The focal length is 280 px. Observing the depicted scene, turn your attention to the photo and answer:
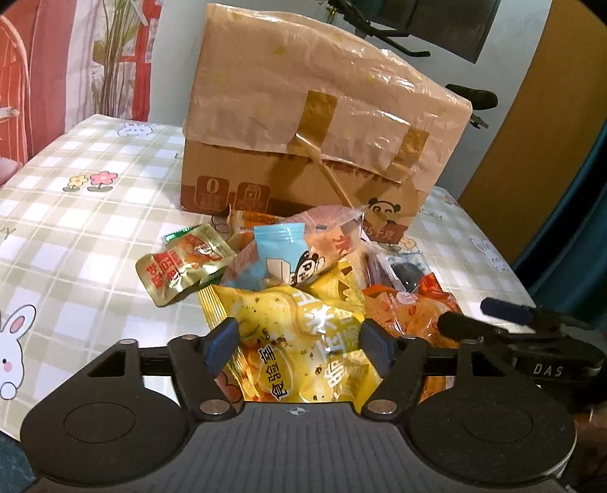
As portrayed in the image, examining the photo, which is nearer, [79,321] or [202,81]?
[79,321]

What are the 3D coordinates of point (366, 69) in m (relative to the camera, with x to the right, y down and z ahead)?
(0.062, -0.167, 0.210)

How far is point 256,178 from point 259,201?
0.097ft

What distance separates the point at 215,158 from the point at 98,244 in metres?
0.15

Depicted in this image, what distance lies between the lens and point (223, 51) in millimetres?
190

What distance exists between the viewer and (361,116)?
0.810ft

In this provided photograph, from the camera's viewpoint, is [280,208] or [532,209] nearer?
[280,208]

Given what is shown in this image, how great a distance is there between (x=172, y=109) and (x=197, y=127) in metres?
1.11

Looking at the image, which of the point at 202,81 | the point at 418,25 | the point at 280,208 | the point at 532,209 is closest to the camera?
the point at 202,81

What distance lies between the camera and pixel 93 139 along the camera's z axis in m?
0.38

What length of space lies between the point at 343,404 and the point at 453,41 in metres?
1.71

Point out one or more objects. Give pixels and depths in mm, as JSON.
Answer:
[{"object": "yellow chip bag", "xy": [303, 334], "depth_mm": 149}, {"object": "blue panda packet", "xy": [280, 258], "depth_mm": 173}, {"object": "taped cardboard box", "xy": [314, 125], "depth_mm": 250}, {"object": "gold packet", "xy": [178, 269], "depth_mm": 232}]

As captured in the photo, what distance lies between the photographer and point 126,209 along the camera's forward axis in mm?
285

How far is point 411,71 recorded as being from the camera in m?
0.21

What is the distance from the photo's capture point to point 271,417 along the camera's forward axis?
2.23 inches

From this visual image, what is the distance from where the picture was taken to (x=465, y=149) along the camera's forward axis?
117.5 cm

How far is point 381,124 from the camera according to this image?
25.4 centimetres

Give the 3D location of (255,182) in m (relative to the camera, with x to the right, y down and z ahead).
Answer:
(-0.044, -0.078, 0.292)
